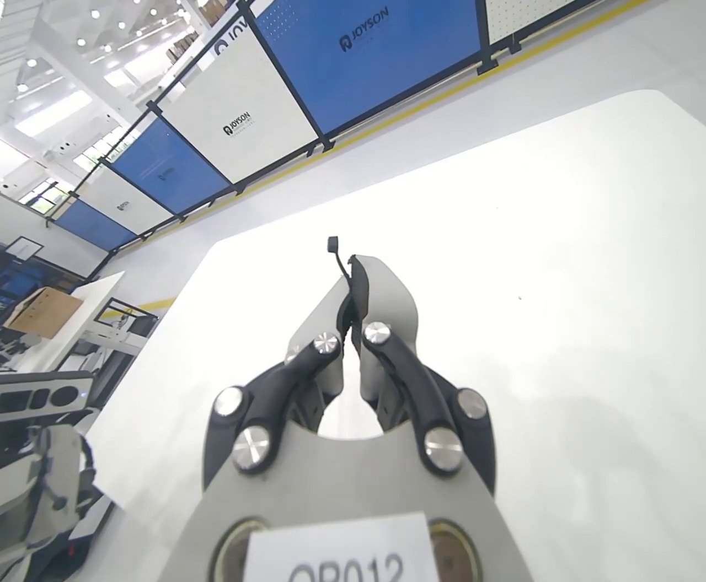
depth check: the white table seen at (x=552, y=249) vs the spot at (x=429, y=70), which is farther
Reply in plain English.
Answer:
The spot at (x=429, y=70), I'd say.
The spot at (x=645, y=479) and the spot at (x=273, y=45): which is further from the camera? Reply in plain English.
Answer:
The spot at (x=273, y=45) is farther.
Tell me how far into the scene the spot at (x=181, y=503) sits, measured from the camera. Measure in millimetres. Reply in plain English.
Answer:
Estimated at 309 millimetres.
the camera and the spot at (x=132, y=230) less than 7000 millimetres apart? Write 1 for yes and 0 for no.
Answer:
1
